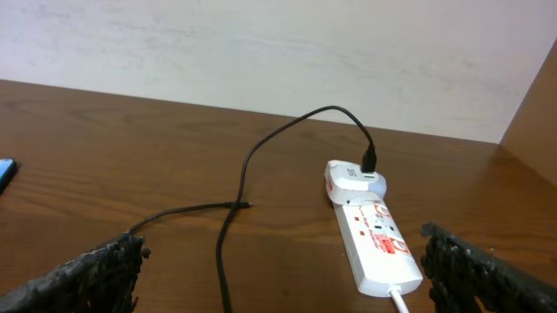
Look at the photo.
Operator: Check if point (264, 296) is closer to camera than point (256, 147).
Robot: Yes.
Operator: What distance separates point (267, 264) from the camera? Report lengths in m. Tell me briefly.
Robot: About 0.285 m from the camera.
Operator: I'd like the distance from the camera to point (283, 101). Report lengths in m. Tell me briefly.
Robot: Close to 0.587 m.
